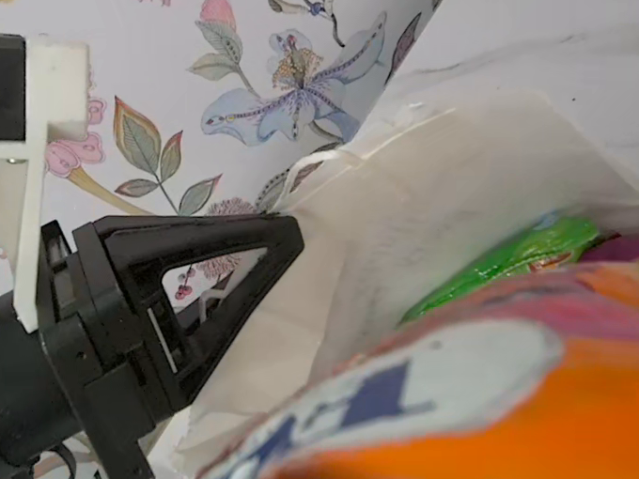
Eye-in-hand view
What's the distance from my viewpoint to the spot at (619, 103)?
~20.4 inches.
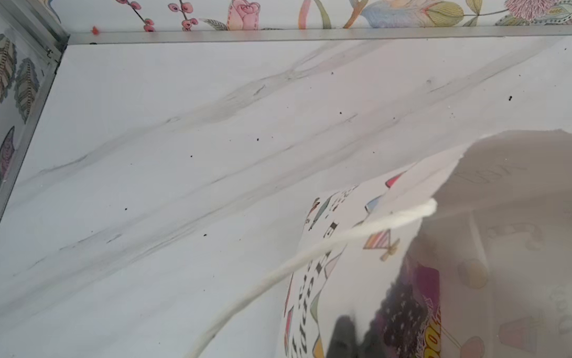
What's the distance from my viewpoint to the spot at (42, 110)?
~19.9 inches.
